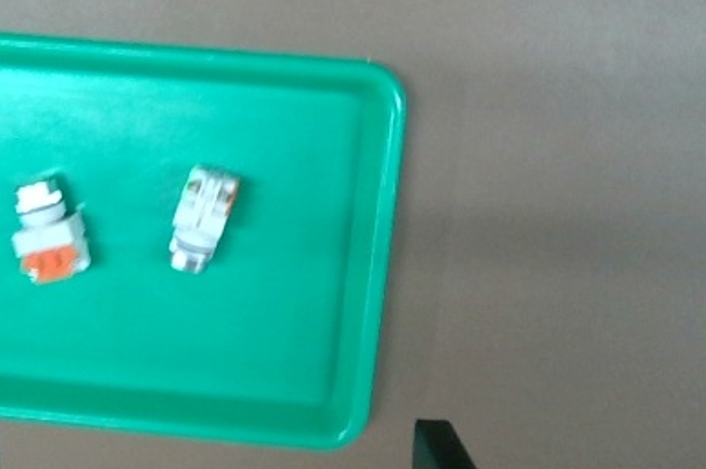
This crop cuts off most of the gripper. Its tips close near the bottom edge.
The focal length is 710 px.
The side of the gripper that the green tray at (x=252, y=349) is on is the right.
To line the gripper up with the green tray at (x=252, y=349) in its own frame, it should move 1.0 cm to the right and 7.0 cm down.
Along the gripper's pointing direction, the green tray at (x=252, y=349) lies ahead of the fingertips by 31.0 cm.
